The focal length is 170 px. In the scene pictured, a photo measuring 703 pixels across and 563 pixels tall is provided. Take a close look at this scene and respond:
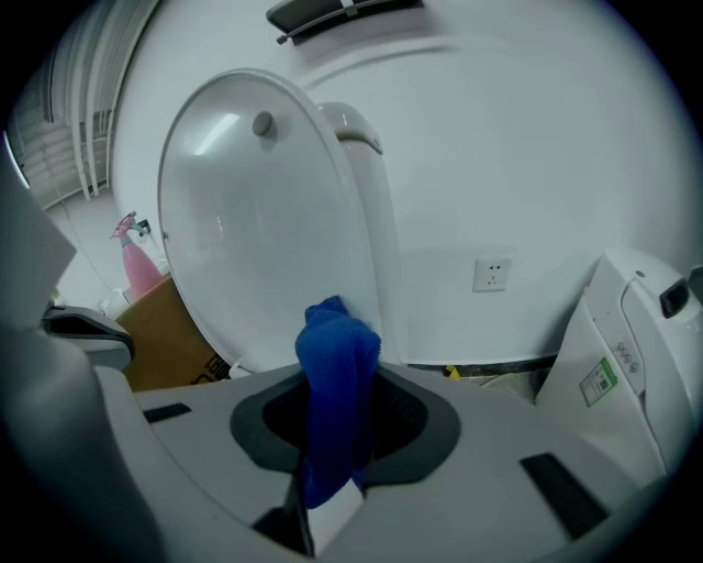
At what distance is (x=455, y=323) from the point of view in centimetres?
40.8

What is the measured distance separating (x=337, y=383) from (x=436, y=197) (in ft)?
1.101

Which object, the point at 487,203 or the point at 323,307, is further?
the point at 487,203

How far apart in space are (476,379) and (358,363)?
71.0cm

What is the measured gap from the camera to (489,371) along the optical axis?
0.458 m

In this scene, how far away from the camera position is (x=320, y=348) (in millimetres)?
73

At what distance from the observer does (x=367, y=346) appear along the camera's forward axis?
0.261 ft

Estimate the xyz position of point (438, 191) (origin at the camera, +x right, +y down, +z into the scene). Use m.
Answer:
(0.163, -0.166, 0.269)

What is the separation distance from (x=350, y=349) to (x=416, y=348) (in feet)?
1.666

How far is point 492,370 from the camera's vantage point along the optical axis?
0.451m

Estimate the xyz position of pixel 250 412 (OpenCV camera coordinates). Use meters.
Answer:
(-0.036, 0.047, 0.044)

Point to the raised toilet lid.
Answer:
(264,231)

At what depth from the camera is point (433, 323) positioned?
1.409ft

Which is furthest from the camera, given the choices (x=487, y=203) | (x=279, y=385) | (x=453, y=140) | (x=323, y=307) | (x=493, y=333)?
(x=493, y=333)

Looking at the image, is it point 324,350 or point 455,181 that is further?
point 455,181

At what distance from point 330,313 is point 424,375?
0.203 ft

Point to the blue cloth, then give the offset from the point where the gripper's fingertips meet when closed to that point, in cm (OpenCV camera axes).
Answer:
[336,363], offset (0.0, -1.5, -3.6)

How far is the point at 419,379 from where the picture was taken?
0.071m

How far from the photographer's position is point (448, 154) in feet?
0.752
